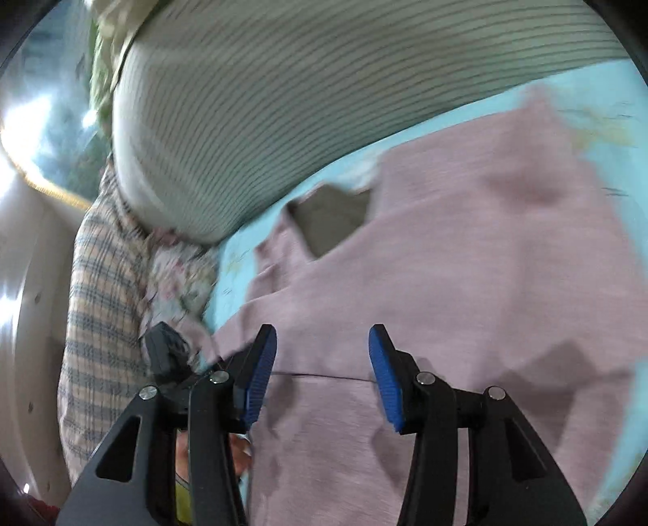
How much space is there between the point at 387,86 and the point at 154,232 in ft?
2.137

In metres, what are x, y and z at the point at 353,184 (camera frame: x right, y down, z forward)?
(0.032, -0.093, 0.265)

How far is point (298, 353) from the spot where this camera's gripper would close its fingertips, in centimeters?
13.9

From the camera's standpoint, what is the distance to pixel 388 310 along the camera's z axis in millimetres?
199

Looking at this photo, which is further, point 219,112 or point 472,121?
point 219,112

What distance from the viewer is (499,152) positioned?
0.150 m

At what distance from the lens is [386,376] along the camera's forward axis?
81 millimetres

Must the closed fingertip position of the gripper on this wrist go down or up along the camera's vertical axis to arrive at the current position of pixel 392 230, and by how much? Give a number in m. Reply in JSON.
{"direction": "up", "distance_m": 0.069}

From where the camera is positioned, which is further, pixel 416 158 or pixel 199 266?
pixel 199 266

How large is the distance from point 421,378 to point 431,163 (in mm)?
192

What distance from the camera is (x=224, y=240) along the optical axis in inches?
22.24

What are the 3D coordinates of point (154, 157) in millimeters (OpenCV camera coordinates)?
(-273, -178, 301)

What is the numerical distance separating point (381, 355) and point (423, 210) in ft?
0.458

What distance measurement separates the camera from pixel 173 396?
0.217 ft

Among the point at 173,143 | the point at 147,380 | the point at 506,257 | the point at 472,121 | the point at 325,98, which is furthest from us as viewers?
the point at 147,380

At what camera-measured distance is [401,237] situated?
202mm

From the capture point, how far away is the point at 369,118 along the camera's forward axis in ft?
0.736

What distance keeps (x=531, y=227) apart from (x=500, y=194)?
0.036 meters

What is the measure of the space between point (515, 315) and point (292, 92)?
0.275m

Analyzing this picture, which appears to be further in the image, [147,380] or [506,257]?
[147,380]

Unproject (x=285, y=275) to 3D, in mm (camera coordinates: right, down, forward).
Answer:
(-53, 9, 331)

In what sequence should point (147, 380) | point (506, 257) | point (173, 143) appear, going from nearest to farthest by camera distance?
point (506, 257) → point (173, 143) → point (147, 380)

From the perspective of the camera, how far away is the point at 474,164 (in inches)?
6.54

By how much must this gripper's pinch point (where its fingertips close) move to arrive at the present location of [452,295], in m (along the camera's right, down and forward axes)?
(0.090, -0.017, 0.032)

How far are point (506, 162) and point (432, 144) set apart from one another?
77 mm

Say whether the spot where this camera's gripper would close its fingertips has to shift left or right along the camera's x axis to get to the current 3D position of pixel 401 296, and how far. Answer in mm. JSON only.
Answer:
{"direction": "right", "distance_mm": 60}

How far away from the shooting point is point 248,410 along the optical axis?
2.64 inches
